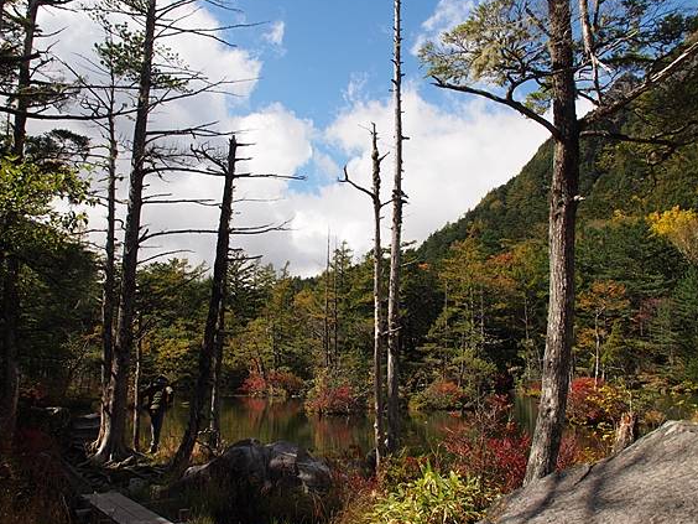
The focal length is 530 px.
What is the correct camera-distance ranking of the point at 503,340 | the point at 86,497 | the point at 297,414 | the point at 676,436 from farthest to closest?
the point at 503,340
the point at 297,414
the point at 86,497
the point at 676,436

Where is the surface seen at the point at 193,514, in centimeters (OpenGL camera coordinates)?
(-180, -292, -614)

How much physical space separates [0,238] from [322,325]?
118 ft

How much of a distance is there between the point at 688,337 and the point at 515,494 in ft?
120

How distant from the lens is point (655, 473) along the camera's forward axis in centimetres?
353

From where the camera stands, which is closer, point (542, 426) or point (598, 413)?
point (542, 426)

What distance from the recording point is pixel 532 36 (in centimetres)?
565

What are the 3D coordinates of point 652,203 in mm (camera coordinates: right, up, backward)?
(32865, 6289, -57935)

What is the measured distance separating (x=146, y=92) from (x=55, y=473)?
21.3ft

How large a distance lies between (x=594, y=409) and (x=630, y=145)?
586 inches

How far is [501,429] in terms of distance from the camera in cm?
882

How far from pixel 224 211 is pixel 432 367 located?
26729 millimetres

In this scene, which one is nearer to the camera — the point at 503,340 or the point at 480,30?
the point at 480,30

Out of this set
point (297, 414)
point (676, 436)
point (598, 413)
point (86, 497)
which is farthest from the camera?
point (297, 414)

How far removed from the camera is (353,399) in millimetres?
29938

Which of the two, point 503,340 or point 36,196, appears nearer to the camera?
point 36,196

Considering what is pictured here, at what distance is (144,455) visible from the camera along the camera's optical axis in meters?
10.9

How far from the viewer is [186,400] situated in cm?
3488

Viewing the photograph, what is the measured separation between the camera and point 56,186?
487cm

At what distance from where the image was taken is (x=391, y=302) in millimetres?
9982

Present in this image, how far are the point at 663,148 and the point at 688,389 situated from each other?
7591 mm

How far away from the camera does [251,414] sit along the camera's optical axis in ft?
90.6

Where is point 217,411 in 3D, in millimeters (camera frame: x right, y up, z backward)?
(-3239, -3679, -13038)
